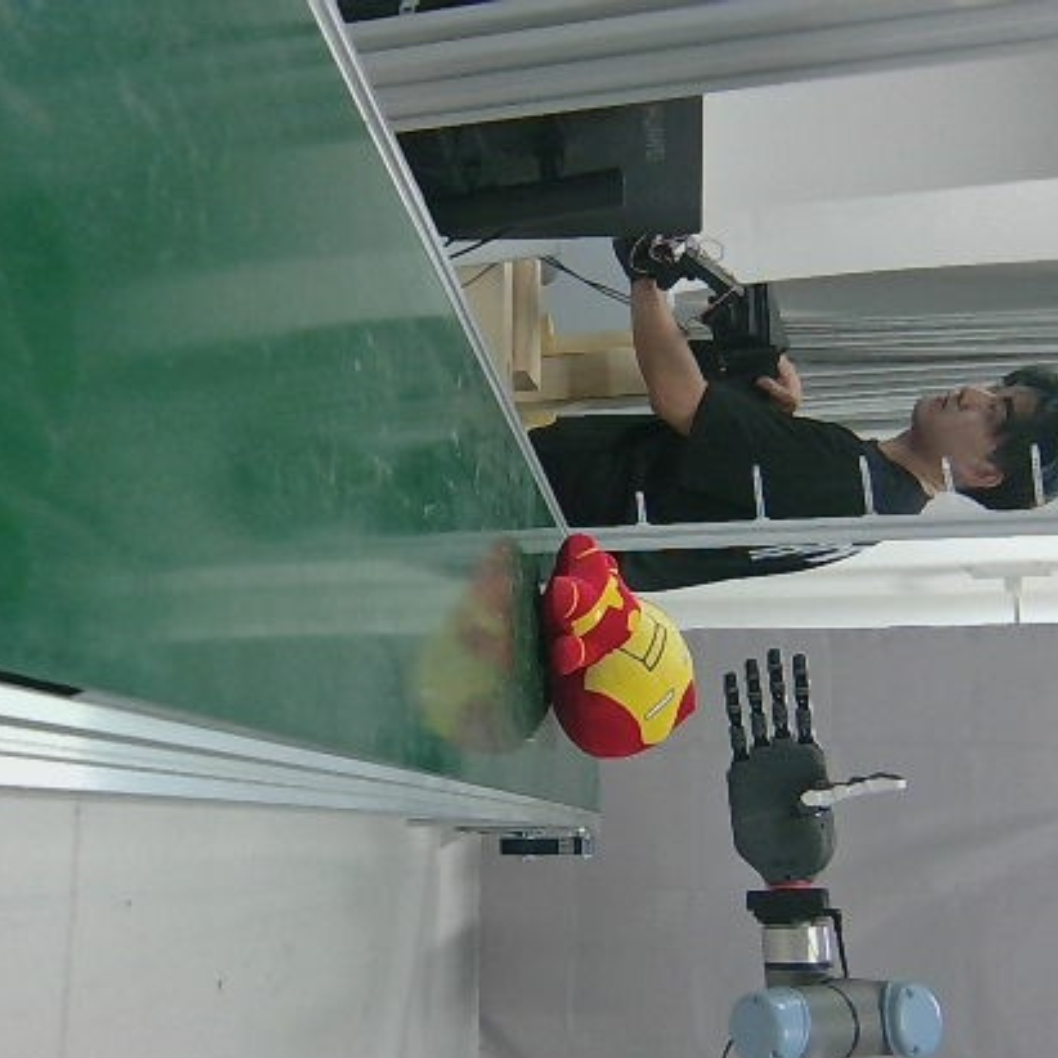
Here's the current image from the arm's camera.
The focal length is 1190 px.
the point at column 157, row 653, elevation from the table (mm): 0
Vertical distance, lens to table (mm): 119
